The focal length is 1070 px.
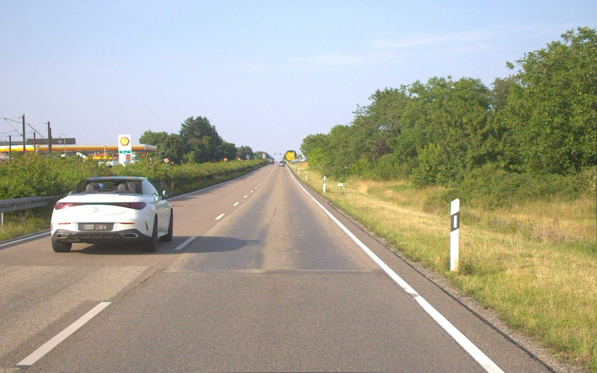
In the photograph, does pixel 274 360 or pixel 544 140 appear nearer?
pixel 274 360

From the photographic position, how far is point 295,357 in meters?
8.64

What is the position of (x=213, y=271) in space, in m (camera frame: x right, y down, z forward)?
(-1.26, 1.33, 16.15)

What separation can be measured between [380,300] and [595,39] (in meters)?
56.5

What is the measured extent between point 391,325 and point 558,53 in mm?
60154

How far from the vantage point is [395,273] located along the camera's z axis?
51.7ft

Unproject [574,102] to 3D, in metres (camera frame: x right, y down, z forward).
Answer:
(17.06, -4.89, 65.51)

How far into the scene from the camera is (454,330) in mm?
10223

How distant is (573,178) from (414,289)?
4263cm

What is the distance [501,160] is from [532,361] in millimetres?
50951

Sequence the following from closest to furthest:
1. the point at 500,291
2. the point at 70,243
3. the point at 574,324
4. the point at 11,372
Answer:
the point at 11,372 < the point at 574,324 < the point at 500,291 < the point at 70,243

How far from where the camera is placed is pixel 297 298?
1263 cm

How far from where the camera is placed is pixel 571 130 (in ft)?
212

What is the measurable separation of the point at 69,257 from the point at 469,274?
6.97 m

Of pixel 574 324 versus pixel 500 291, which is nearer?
pixel 574 324

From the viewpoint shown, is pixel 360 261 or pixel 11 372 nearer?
pixel 11 372

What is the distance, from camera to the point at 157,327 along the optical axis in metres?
10.4

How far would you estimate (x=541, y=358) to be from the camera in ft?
29.8

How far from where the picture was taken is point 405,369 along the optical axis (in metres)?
8.10

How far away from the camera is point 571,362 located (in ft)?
28.9

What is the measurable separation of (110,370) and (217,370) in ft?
2.77

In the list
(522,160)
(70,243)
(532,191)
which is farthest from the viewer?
(522,160)

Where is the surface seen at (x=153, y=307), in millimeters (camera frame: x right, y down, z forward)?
(-1587, 1376, 11807)
